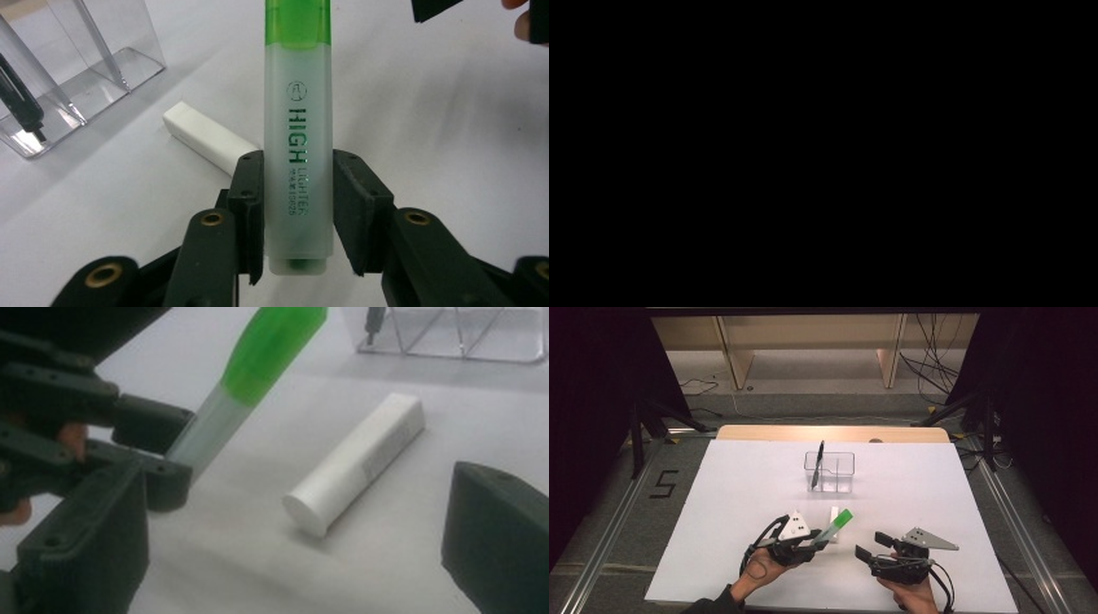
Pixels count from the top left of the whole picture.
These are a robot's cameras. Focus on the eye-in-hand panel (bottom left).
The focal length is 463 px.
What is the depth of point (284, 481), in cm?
26.4
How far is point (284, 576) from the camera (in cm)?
21.5
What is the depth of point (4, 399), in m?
0.200
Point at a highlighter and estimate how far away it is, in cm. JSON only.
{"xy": [261, 352], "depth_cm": 14.1}
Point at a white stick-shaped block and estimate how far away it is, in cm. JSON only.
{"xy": [357, 462], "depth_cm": 22.2}
